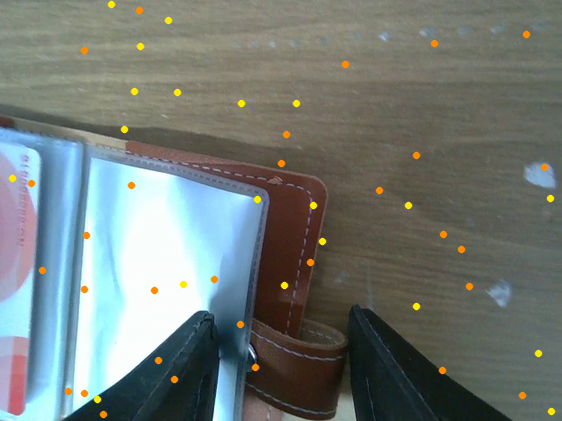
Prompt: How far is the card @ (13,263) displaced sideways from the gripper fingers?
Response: Left: 8.1 cm.

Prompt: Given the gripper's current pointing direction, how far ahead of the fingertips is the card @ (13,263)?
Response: 1.3 cm.

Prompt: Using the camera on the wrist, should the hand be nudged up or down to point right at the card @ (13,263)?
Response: Up.

